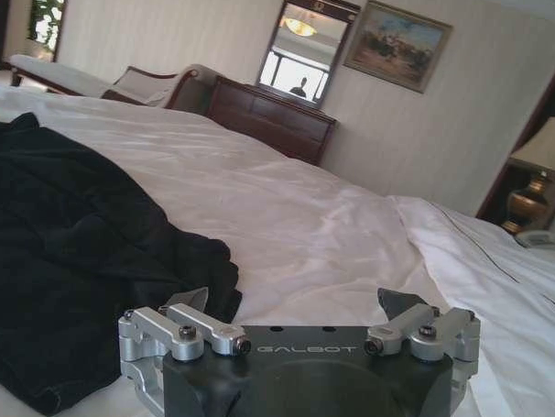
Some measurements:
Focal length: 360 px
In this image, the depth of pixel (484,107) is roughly 10.8 ft.
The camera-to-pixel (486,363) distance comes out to 1.4 ft.
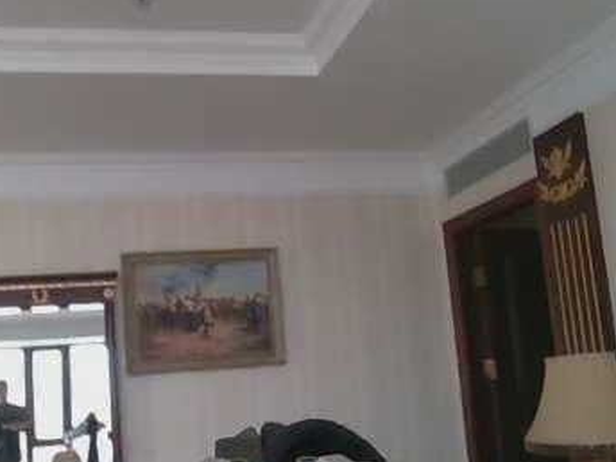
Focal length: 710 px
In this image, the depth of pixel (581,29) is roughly 9.2 ft.
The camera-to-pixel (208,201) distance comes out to 12.0 ft.
